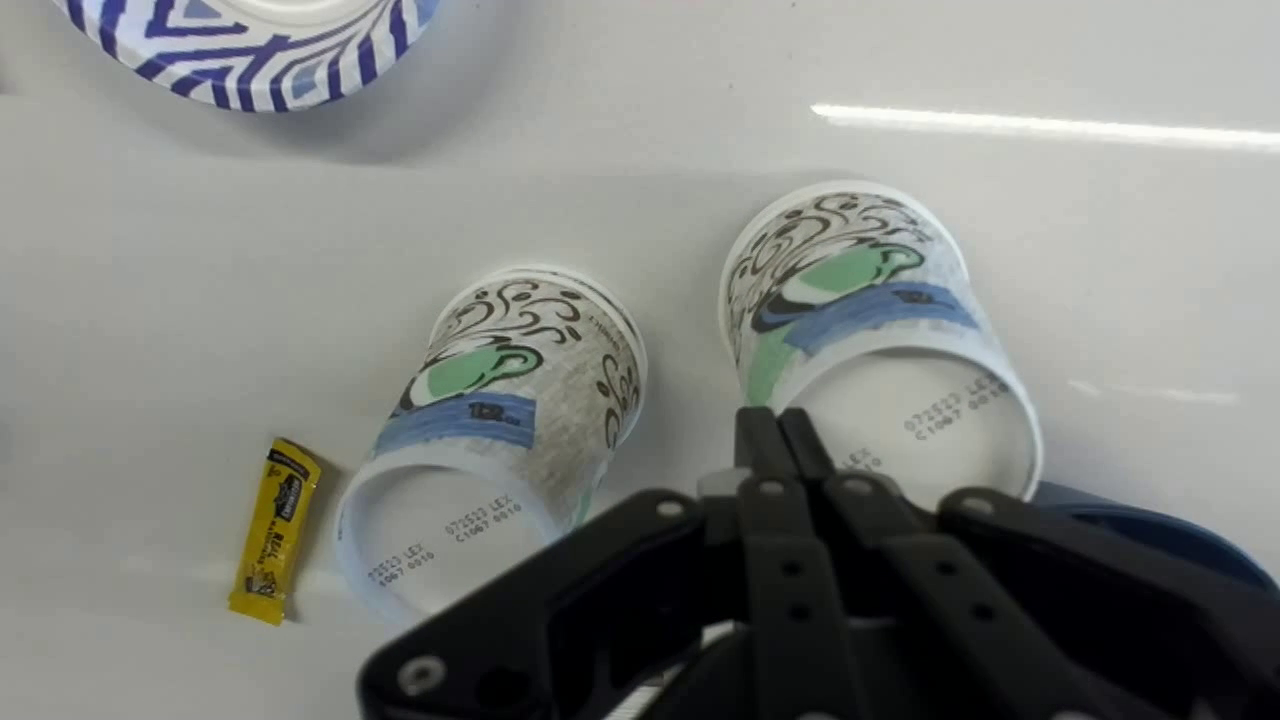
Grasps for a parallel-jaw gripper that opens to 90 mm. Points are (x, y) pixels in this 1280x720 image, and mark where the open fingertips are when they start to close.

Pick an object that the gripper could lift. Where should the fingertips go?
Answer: [[357, 397], [612, 523]]

